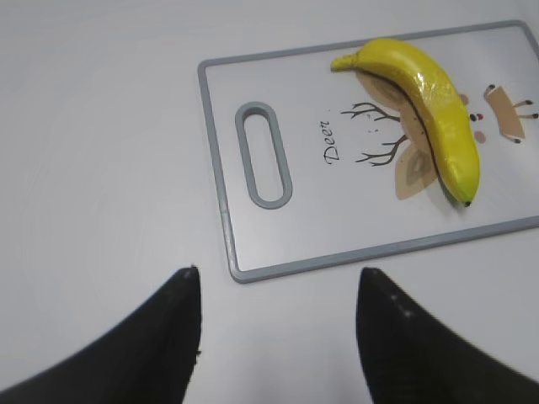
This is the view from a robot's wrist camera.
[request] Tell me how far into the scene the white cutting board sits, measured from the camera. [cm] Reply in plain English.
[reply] By my estimate, the white cutting board is 36.3 centimetres from the camera.
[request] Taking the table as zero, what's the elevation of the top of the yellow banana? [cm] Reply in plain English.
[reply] Measured up from the table, the highest point of the yellow banana is at 4.0 centimetres.
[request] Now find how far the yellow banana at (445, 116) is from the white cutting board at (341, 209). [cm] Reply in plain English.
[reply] A straight line from the white cutting board at (341, 209) to the yellow banana at (445, 116) would be 12.2 centimetres long.
